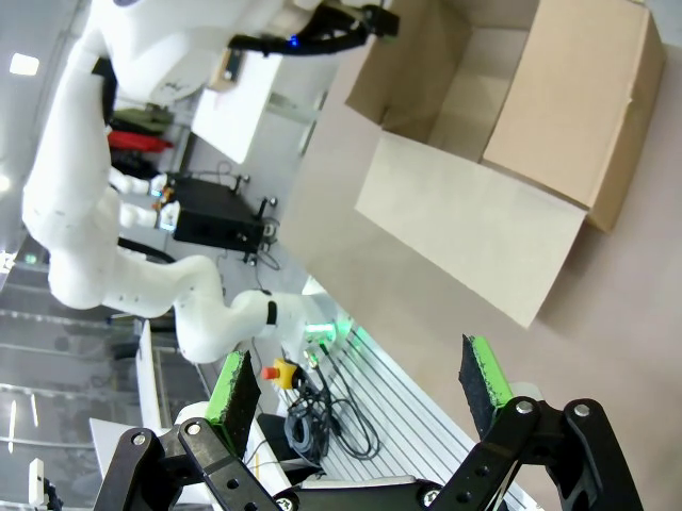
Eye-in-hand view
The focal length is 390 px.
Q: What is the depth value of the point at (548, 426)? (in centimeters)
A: The point at (548, 426) sits about 9.1 centimeters away.
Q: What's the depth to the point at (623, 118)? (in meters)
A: About 0.275 meters.
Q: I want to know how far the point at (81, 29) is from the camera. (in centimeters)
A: Somewhere near 337.4 centimeters.
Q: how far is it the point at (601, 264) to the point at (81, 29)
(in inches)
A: Straight line: 214.5 inches.
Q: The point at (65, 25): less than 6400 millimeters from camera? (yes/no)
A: Yes
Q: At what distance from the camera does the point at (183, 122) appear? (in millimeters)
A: The camera is 5086 millimeters from the point at (183, 122).
